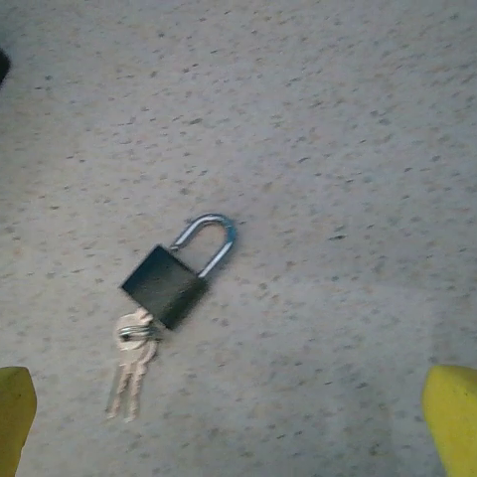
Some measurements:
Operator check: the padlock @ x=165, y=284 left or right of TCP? left
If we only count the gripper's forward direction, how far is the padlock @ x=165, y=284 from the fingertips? 3.2 inches
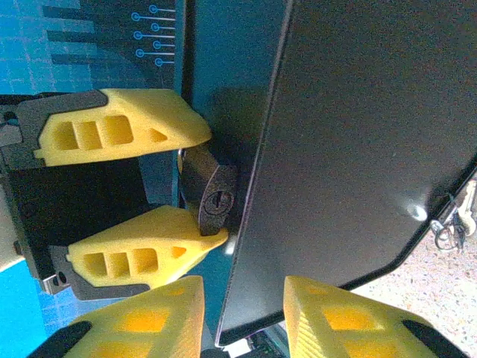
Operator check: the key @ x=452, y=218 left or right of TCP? right
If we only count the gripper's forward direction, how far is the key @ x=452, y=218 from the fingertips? 4.2 inches
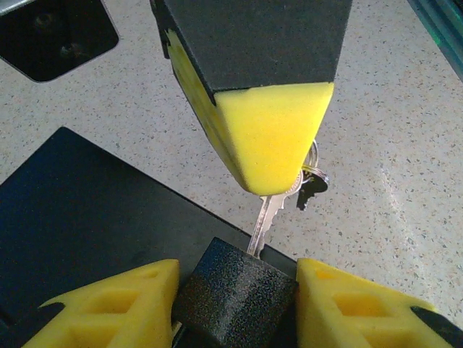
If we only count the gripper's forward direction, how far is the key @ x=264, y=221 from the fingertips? 0.5 inches
